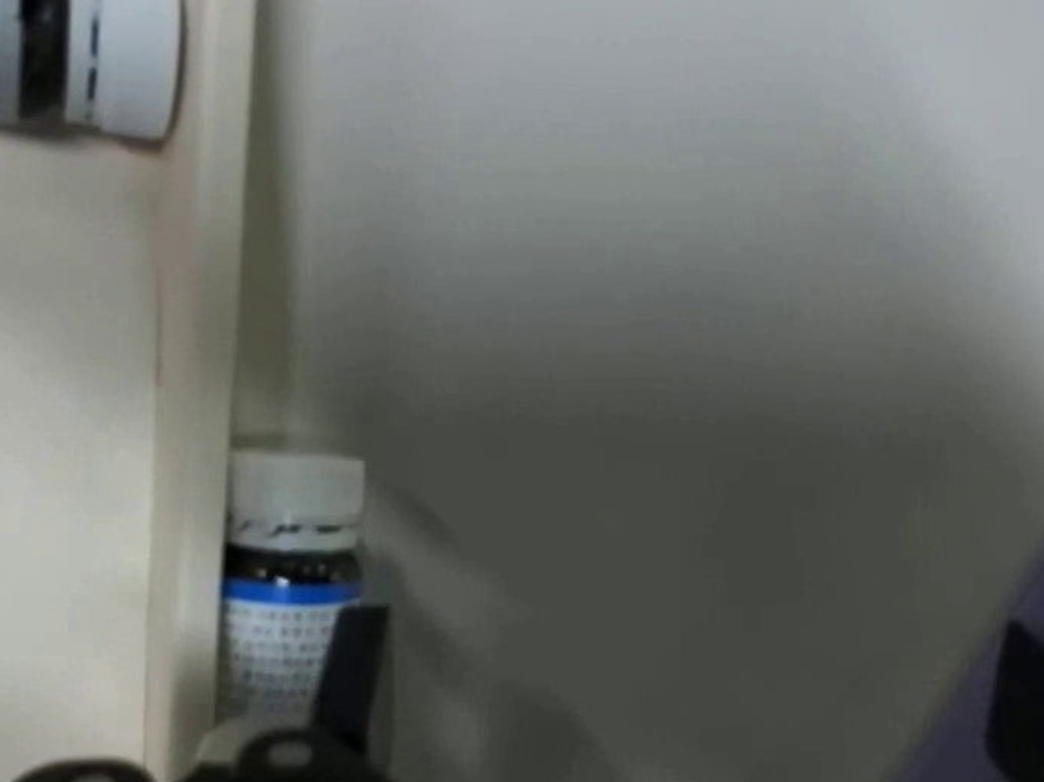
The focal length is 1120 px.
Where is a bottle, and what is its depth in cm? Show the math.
Location: (290, 587)
Opposite edges: (223, 584), (361, 589)
Size in the image = √((361 - 223)² + (589 - 584)²) = 138 px
Actual size ≈ 2.1 cm
Distance from the camera = focal length × actual size / size in the image = 1120 × 2.1 / 138 = 17.0 cm
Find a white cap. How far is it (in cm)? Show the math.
Location: (296, 488)
Opposite edges: (230, 498), (363, 506)
Size in the image = √((363 - 230)² + (506 - 498)²) = 133 px
Actual size ≈ 2.0 cm
Distance from the camera = focal length × actual size / size in the image = 1120 × 2.0 / 133 = 16.8 cm
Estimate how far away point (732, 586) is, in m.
0.225
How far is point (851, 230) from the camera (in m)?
0.222
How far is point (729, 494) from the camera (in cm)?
22.1
